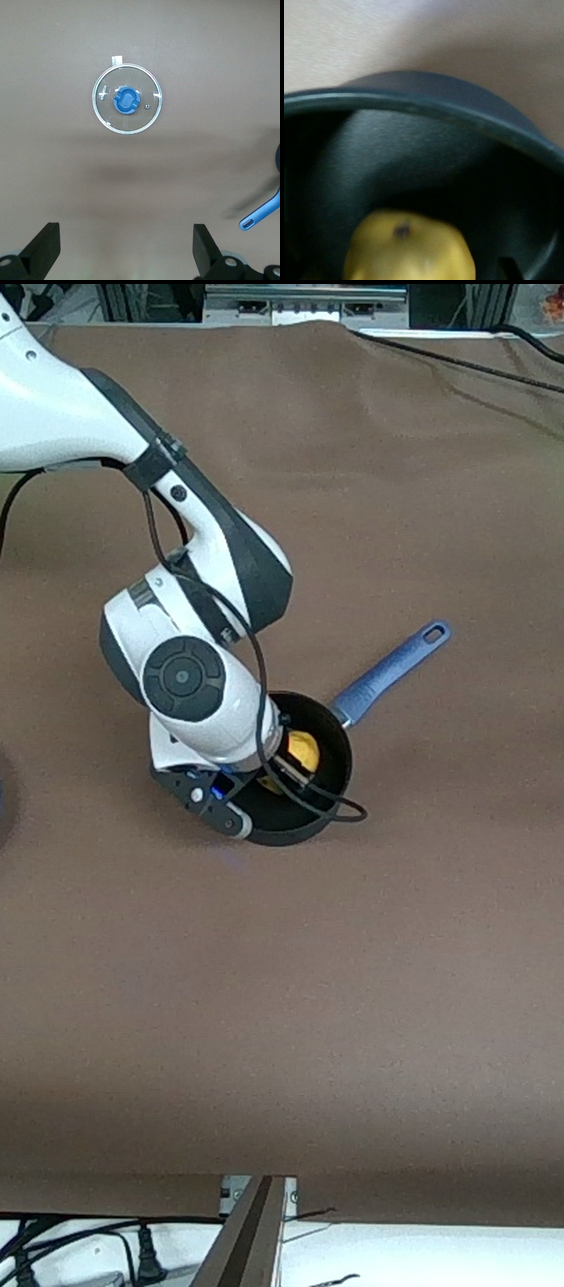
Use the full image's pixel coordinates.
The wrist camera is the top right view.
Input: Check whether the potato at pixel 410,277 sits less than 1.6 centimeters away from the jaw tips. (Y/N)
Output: N
